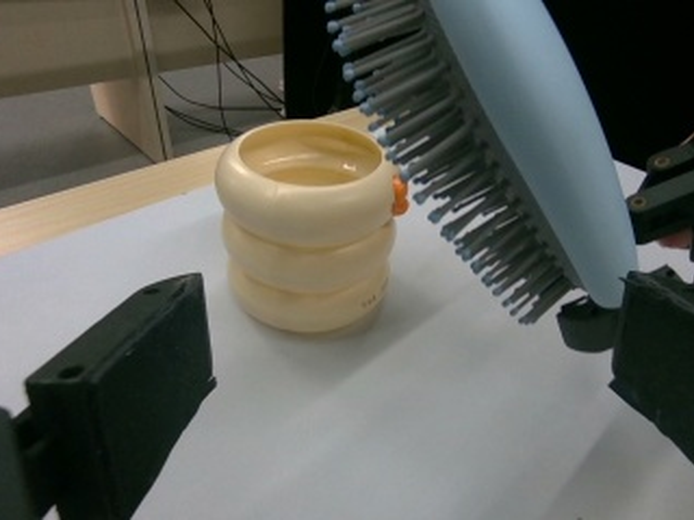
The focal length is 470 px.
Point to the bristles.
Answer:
(456, 185)

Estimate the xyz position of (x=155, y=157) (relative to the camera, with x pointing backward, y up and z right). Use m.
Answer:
(-1.775, 0.380, -0.704)

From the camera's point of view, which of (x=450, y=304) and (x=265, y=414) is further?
(x=450, y=304)

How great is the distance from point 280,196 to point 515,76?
14.4 centimetres

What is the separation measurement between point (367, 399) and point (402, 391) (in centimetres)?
2.1

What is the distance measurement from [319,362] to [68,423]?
0.215m

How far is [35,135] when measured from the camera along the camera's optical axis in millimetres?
1884

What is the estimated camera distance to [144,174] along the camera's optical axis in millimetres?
464

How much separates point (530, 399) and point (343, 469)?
11.3 cm

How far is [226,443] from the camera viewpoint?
0.232 metres

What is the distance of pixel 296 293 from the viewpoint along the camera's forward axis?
26.5 cm

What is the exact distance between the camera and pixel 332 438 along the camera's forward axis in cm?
23.6

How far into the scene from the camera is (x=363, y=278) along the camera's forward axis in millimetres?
269

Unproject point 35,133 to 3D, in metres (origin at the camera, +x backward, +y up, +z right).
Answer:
(-1.905, 0.497, -1.214)

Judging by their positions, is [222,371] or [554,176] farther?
[222,371]

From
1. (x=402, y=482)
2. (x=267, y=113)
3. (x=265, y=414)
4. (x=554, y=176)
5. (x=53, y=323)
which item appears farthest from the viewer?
(x=267, y=113)

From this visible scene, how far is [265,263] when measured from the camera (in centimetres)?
25.4

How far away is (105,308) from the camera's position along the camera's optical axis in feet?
0.970
